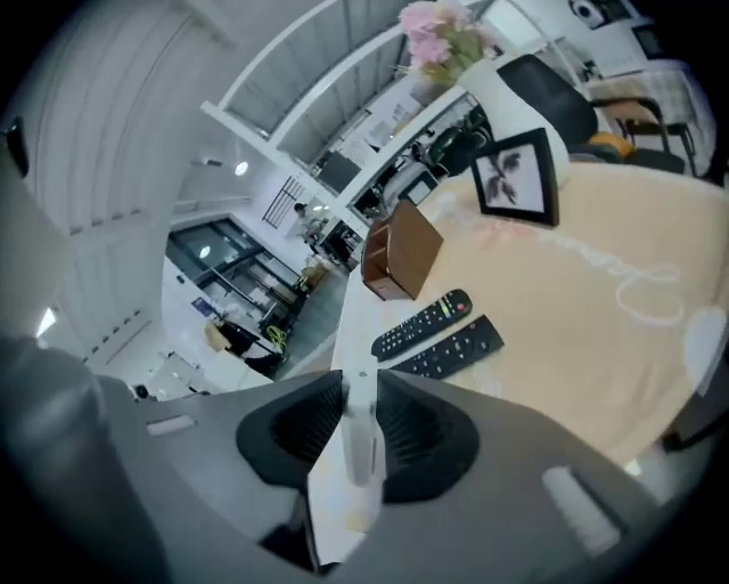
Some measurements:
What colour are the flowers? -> The flowers are pink.
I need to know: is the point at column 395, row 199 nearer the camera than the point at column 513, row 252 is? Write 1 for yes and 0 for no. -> 0
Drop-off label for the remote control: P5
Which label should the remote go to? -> Label P5
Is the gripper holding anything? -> No, the gripper does not appear to be holding anything.
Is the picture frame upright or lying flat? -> The picture frame is standing upright.
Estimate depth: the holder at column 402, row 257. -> 282 millimetres
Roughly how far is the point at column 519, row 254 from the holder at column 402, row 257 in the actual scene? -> 171 millimetres
